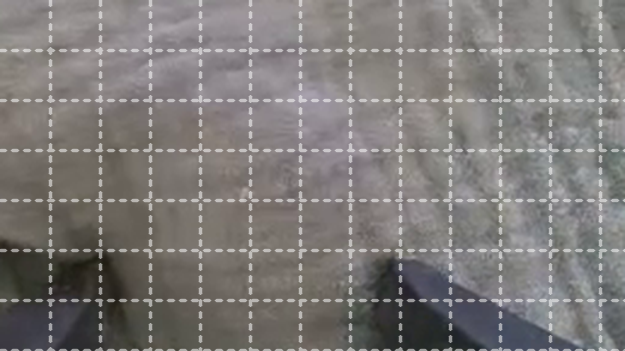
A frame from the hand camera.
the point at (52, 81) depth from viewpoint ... 0.097 meters
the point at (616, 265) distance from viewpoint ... 0.119 meters
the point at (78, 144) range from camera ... 0.099 meters
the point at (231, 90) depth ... 0.103 meters
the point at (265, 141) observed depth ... 0.104 meters
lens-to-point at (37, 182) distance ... 0.100 meters
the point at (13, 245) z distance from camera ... 0.106 meters
